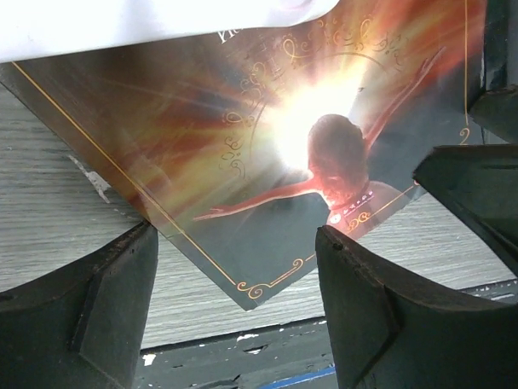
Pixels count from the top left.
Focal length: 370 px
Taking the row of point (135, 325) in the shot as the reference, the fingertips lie above it.
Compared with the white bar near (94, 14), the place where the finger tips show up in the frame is lower.
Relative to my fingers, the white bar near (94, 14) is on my left.
